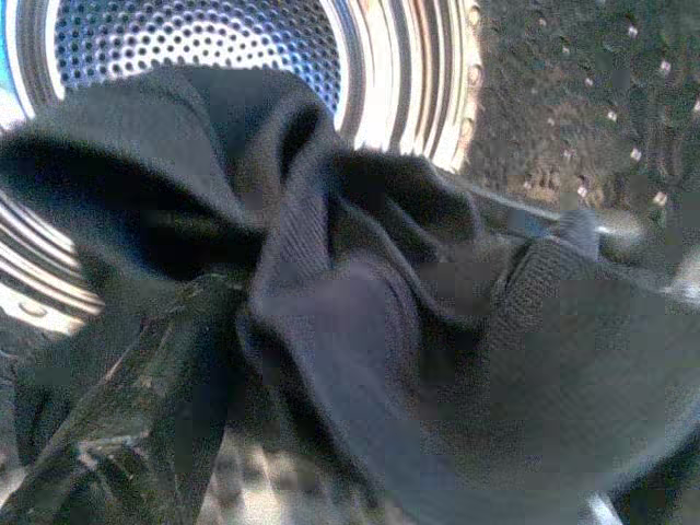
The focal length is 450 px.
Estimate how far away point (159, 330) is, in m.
0.067
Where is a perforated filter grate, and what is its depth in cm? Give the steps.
Location: (107, 41)
Opposite edges: (56, 33), (336, 56)
Apparent size = sqrt((336 - 56)**2 + (56 - 33)**2) = 281 px
True size ~ 30.4 cm
Depth = focal length * true size / apparent size = 450 * 30.4 / 281 = 48.7 cm
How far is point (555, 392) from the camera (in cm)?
7.3
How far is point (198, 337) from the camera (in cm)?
6.9
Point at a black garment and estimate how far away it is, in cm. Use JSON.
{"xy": [499, 382], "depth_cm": 8.0}
